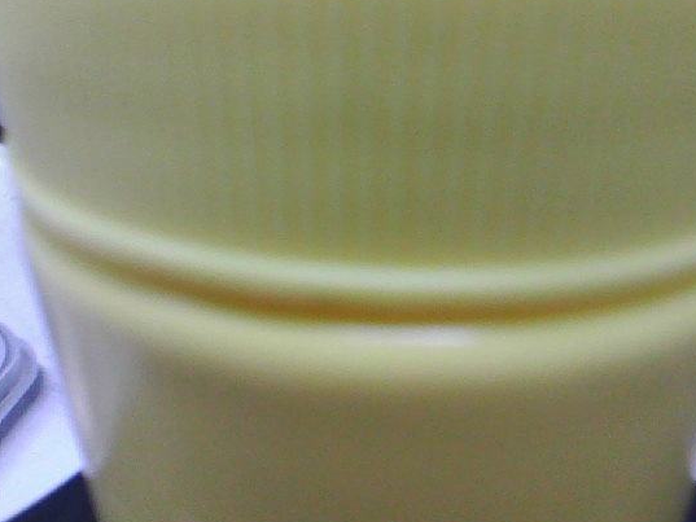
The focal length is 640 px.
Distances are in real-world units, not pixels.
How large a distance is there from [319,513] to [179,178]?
8.6cm

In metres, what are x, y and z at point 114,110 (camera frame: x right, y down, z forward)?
(-0.052, -0.034, 0.144)

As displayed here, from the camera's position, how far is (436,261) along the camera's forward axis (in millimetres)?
139

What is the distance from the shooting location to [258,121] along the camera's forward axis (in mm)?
133

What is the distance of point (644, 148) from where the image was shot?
14.2cm

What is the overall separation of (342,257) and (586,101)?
61 mm

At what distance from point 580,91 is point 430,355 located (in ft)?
0.22

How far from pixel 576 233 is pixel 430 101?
4.5 centimetres

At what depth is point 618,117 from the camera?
0.14 meters

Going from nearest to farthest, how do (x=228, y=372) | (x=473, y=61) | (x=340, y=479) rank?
(x=340, y=479) → (x=228, y=372) → (x=473, y=61)

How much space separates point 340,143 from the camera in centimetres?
13.2

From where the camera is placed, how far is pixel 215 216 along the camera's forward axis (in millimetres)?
141

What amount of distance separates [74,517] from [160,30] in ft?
0.33

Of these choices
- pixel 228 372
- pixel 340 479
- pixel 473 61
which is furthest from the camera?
pixel 473 61

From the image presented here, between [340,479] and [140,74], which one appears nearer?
[340,479]

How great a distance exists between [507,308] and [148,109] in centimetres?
8.9

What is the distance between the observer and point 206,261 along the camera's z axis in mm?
141

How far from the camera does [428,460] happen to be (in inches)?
3.48

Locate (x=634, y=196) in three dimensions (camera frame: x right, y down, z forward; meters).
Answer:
(0.065, -0.015, 0.145)

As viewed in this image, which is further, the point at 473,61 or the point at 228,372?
the point at 473,61

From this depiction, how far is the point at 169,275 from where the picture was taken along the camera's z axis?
14.1 cm

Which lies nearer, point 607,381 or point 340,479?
point 340,479

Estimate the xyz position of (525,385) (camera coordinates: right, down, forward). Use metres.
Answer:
(0.026, 0.018, 0.092)
